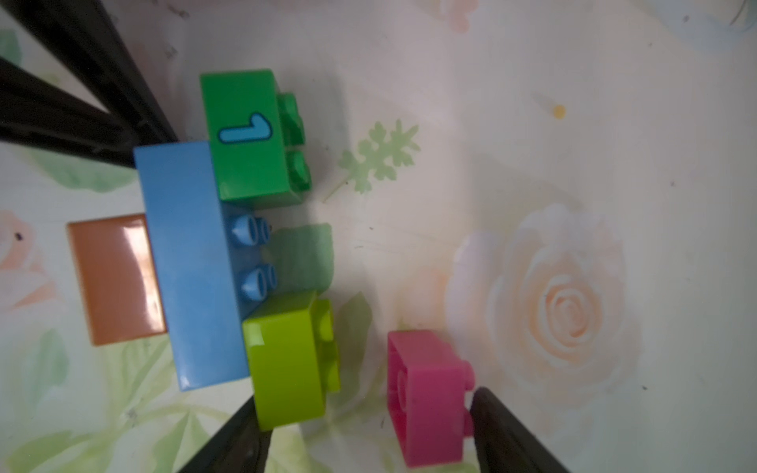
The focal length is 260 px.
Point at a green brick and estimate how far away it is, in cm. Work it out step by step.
Location: (261, 170)
Opposite edges: (210, 145), (303, 131)
Size in pixels = sqrt((303 - 210)^2 + (145 - 131)^2) = 94 px
Physical size ≈ 2.8 cm
Depth = focal length * physical size / size in pixels = 260 * 2.8 / 94 = 7.7 cm
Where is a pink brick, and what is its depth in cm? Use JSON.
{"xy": [429, 381], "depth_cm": 8.3}
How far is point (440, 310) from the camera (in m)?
0.119
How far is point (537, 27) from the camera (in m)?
0.118
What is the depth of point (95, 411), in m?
0.102
